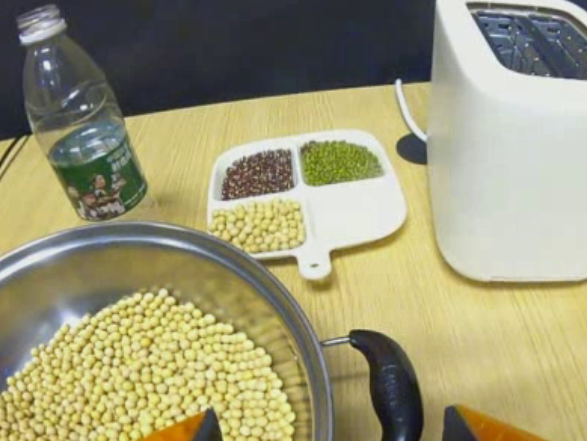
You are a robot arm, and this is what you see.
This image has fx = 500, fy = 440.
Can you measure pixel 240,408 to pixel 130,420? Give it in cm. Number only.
6.6
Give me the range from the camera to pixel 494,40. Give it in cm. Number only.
27.6
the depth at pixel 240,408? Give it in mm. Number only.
242
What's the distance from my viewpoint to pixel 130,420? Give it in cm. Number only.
24.4
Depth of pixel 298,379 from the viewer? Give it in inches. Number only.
9.3
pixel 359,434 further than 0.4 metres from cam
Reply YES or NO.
NO
